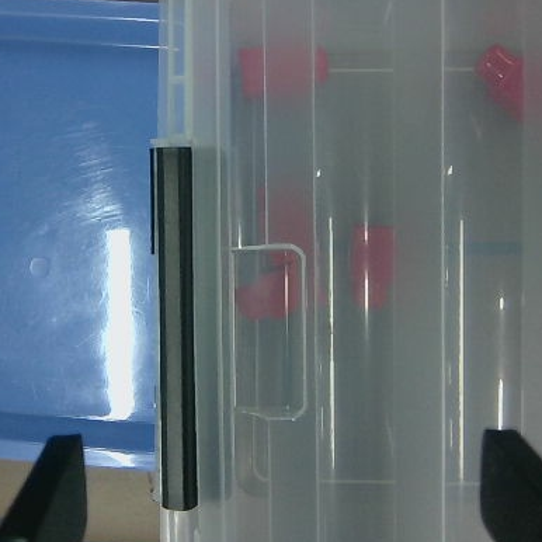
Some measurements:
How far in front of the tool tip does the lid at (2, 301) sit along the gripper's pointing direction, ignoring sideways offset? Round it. Approximately 33 centimeters
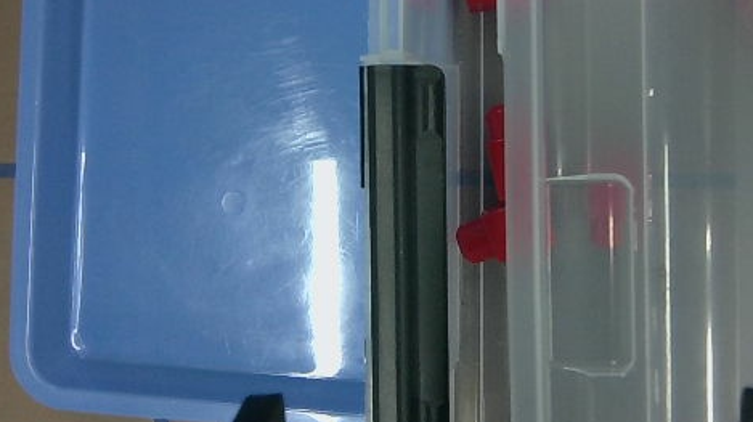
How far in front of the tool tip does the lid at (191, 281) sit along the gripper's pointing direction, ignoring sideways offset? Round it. Approximately 33 centimeters
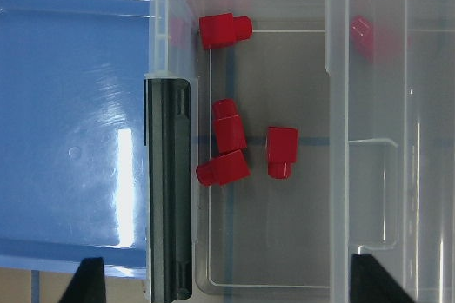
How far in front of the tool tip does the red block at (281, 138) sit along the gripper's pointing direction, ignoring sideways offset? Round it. Approximately 28 centimeters
